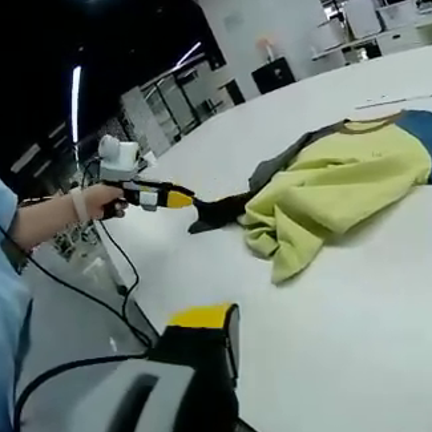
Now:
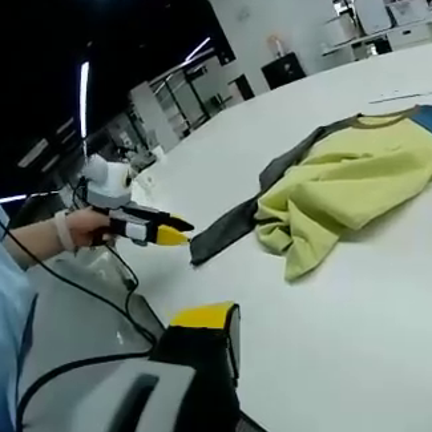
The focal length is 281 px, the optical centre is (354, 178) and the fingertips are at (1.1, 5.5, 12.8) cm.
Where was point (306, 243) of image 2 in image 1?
[292, 248]
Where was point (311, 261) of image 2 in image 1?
[297, 264]
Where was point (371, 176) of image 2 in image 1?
[356, 181]
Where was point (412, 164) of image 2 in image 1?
[396, 168]
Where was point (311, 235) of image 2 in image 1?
[297, 240]
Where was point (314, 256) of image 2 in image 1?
[300, 260]
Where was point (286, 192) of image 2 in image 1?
[272, 197]
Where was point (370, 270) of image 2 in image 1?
[354, 273]
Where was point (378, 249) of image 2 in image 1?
[363, 252]
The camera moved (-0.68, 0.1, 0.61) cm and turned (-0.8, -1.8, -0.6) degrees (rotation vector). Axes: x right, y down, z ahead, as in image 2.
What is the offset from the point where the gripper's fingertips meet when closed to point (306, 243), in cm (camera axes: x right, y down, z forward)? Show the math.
Same point in image 1: (292, 248)
Lens distortion: small
Without the rotation = (292, 248) rotated by (0.8, 1.8, 0.6) degrees = (301, 243)
Parallax in x = 301 - 306 = -5 px, too small to triangulate
Depth by eye: about 26.3 cm
Right of the camera: about -4.6 cm
Down from the camera: about 6.3 cm
Offset = (right, down, depth) - fingertips = (-4.6, 6.3, 26.3) - (1.1, 5.5, 12.8) = (-5.7, 0.8, 13.5) cm
If I closed now, would that point be between the fingertips? no
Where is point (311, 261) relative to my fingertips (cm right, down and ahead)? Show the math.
Same point in image 1: (297, 264)
Lens distortion: small
Without the rotation = (297, 264) rotated by (0.8, 1.8, 0.6) degrees = (305, 259)
Parallax in x = 305 - 311 = -6 px, too small to triangulate
Depth by eye: about 25.1 cm
Right of the camera: about -4.0 cm
Down from the camera: about 7.7 cm
Offset = (right, down, depth) - fingertips = (-4.0, 7.7, 25.1) - (1.1, 5.5, 12.8) = (-5.1, 2.2, 12.3) cm
If I closed now, would that point be between the fingertips? no
